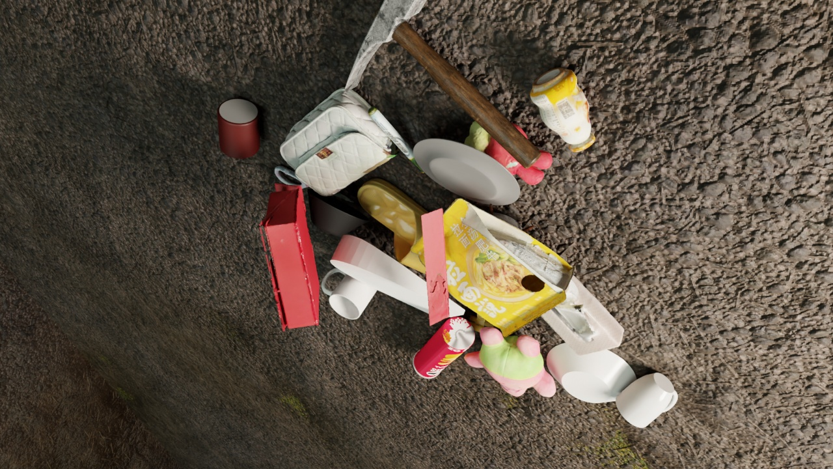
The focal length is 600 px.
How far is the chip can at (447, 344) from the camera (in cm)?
125.0
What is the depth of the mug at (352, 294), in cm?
126.6
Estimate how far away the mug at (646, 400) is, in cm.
109.0
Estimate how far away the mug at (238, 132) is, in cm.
109.9
